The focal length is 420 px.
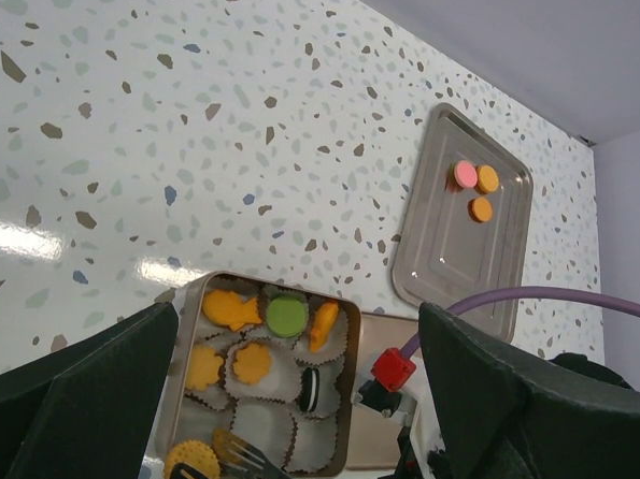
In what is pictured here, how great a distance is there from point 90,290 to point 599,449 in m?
0.418

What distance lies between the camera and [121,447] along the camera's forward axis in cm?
10.5

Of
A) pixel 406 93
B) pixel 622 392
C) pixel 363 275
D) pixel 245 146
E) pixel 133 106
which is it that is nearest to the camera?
pixel 622 392

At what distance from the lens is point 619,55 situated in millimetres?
719

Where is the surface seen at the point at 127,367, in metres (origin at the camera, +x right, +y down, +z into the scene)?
(-0.050, 0.034, 0.108)

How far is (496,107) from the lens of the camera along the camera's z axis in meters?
0.780

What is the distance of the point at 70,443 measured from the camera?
84 mm

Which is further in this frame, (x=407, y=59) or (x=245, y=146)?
(x=407, y=59)

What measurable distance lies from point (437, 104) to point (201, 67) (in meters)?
0.389

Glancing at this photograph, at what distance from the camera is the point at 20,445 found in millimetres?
70

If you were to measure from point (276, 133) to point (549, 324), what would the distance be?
57.9 cm

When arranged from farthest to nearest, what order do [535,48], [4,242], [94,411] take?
[535,48]
[4,242]
[94,411]

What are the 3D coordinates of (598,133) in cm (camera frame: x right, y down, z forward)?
(62.4, -23.7, 93.0)

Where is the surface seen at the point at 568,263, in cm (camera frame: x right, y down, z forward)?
(47.9, 4.7, 80.3)

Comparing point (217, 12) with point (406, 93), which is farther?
point (406, 93)

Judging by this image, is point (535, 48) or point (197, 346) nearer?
point (197, 346)

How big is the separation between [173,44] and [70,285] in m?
0.290

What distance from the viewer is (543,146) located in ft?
2.748

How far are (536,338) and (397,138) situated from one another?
1.364 ft

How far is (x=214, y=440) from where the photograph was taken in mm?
389

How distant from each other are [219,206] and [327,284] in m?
0.160

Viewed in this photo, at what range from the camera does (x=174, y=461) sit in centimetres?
34.7

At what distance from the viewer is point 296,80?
557 millimetres
